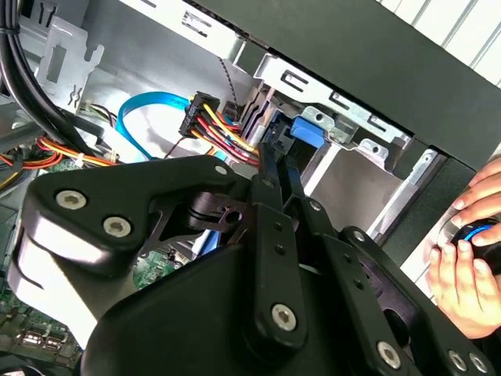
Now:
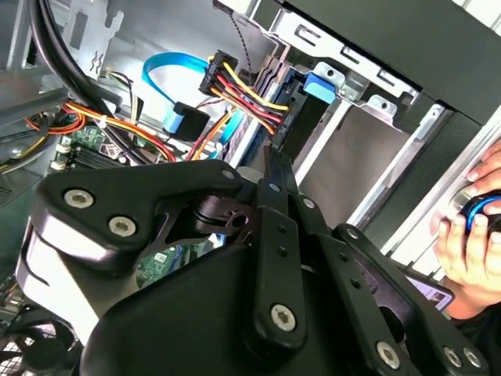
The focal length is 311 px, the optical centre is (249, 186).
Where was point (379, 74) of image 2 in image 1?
[369, 120]
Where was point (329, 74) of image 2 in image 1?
[318, 118]
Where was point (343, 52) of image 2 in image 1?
[332, 97]
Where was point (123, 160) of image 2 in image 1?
hidden
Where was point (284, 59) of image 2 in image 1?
[270, 99]
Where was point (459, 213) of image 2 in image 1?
[450, 242]
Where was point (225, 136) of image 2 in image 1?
hidden
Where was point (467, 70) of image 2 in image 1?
[459, 117]
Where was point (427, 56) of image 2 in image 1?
[419, 103]
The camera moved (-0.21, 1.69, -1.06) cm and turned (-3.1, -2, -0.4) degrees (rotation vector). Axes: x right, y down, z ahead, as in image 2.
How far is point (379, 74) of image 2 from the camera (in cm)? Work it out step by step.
Same point in image 1: (369, 120)
Lens distortion: small
Corrected for the turn = (369, 120) rotated by (3.1, 2, 0.4) degrees = (384, 102)
Disparity in y = 102 - 74 = 28 px
Pixels from centre = 102 - 186 = -84 px
Depth = (focal length × move down - pixels from centre × move ahead) / disparity = (311 × 1.69 - (-84) × (-1.06)) / 28 = (525.59 - 89.04) / 28 = 436.55 / 28 = 15.6 cm
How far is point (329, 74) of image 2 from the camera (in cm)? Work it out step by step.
Same point in image 1: (318, 118)
Lens distortion: small
Corrected for the turn = (318, 118) rotated by (3.1, 2, 0.4) degrees = (331, 100)
Disparity in y = 100 - 74 = 26 px
Pixels from centre = 100 - 186 = -86 px
Depth = (focal length × move down - pixels from centre × move ahead) / disparity = (311 × 1.69 - (-86) × (-1.06)) / 26 = (525.59 - 91.16) / 26 = 434.43 / 26 = 16.7 cm
